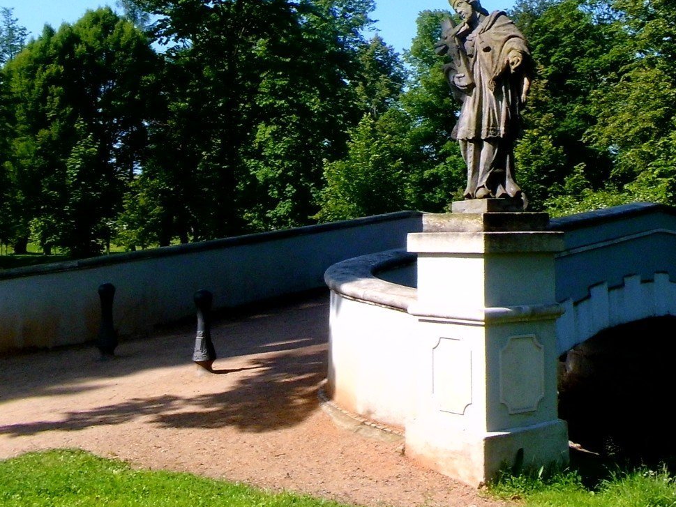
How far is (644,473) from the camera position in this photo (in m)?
6.67

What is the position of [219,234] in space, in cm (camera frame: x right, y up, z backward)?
(-335, 60, -2546)

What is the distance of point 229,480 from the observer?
21.5ft

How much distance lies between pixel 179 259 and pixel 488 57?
878cm

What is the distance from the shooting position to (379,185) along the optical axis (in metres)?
30.4

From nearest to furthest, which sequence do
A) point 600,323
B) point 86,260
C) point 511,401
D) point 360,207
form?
point 511,401 → point 600,323 → point 86,260 → point 360,207

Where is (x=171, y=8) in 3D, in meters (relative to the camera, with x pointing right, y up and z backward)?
(-4.62, 6.81, -24.11)

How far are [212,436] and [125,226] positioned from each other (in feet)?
81.3

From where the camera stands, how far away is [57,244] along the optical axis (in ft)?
112

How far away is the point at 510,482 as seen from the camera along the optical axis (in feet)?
21.1

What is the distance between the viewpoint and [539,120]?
3169 cm

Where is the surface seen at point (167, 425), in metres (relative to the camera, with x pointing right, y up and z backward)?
(-1.52, -1.51, -8.28)

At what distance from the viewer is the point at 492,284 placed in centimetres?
652

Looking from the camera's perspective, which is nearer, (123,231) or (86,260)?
(86,260)

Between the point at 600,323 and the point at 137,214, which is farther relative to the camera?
the point at 137,214

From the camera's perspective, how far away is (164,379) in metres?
10.4

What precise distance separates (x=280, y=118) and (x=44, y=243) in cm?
1196

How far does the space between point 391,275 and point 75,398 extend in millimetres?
3898

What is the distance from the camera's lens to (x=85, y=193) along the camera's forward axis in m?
33.4

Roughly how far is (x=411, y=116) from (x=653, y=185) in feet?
56.0

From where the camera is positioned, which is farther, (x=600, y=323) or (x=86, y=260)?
(x=86, y=260)

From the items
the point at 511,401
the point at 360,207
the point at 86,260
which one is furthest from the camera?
the point at 360,207

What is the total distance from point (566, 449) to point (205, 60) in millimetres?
19588
